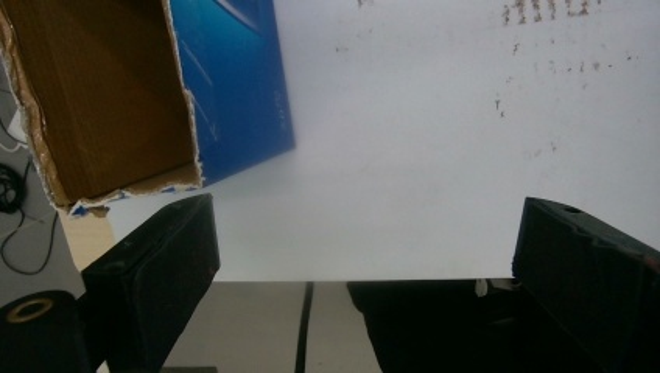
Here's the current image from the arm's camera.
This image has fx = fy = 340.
| additional distance the surface at [226, 235] beyond the surface at [98, 59] | 0.14 meters |
| sensor-to-surface at [229, 170] distance | 0.19 meters |
| d(the surface at [229, 170], the surface at [308, 53]) | 0.16 meters |
| viewer distance to the surface at [217, 308] | 1.18 meters |
